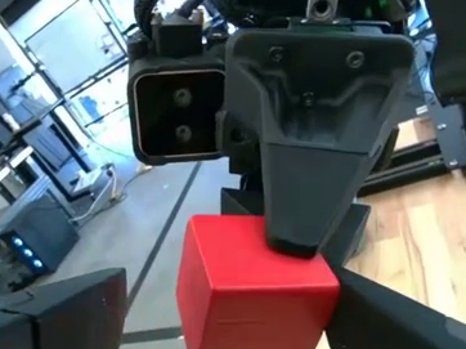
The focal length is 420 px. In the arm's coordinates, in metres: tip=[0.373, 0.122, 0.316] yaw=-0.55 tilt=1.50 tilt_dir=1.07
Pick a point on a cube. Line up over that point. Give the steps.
Cube: pixel (254, 298)
Going straight down, the gripper lands at: (219, 285)
Gap right in the image ≈ 0.010 m
Gap up in the image ≈ -0.018 m
Image right, in the arm's axes = (cos(yaw), sin(yaw)) = (cos(-0.55), sin(-0.55)) = (0.853, -0.523)
Image up, in the arm's axes = (-sin(yaw), cos(yaw)) = (0.523, 0.853)
Move = gap right × image right + gap up × image up = 0.010 × (0.853, -0.523) + (-0.018) × (0.523, 0.853) = (-0.001, -0.021) m
Target = tip + move = (0.373, 0.122) + (-0.001, -0.021) = (0.372, 0.101) m
Length of the move = √((-0.001)² + (-0.021)²) = 0.021 m
Lined up before moving (within 0.02 m)? 0.021 ≥ 0.02, so no
